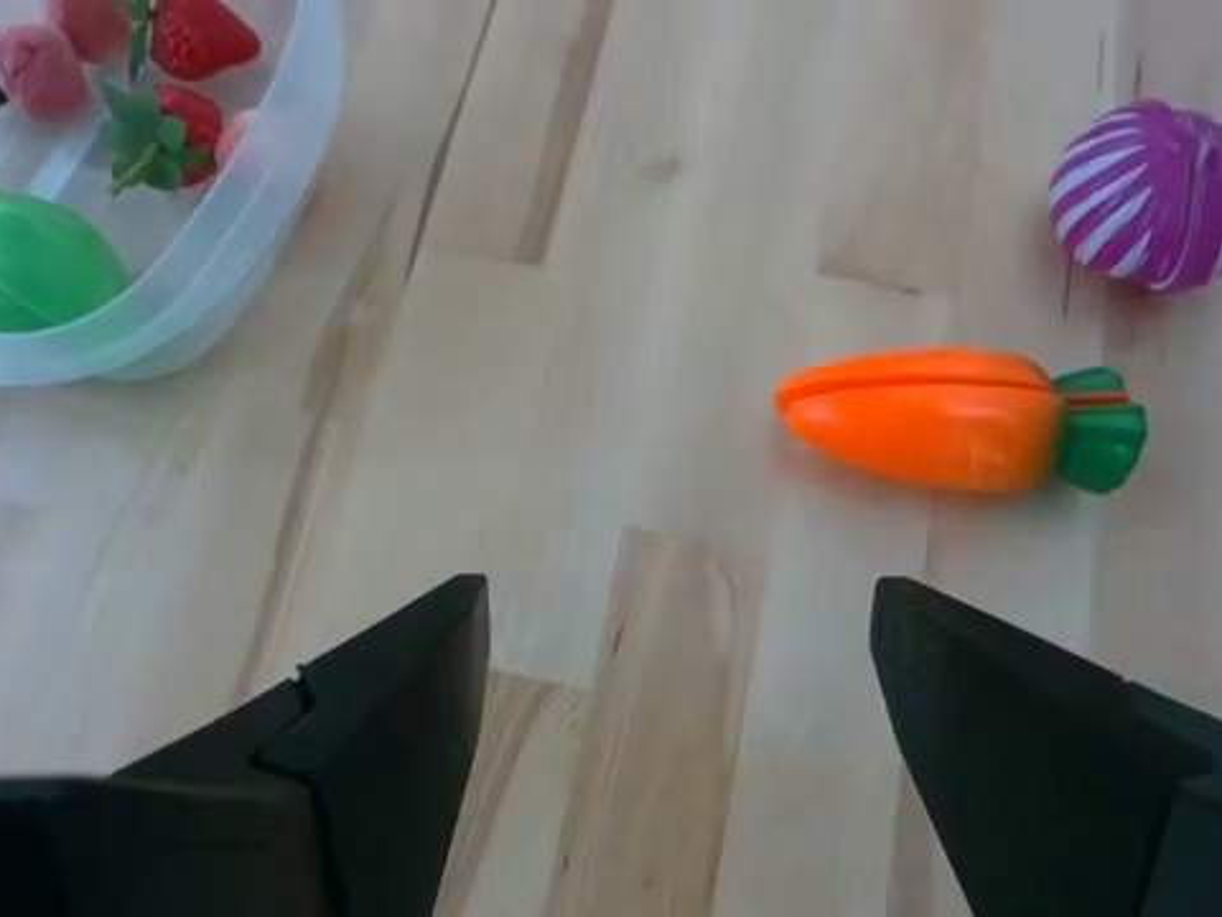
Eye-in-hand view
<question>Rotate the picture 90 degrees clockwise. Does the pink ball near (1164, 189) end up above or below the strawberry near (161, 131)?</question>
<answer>below</answer>
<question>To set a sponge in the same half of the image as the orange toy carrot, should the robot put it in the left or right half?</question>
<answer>right</answer>
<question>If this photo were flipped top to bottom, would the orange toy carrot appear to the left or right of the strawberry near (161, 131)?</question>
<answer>right</answer>
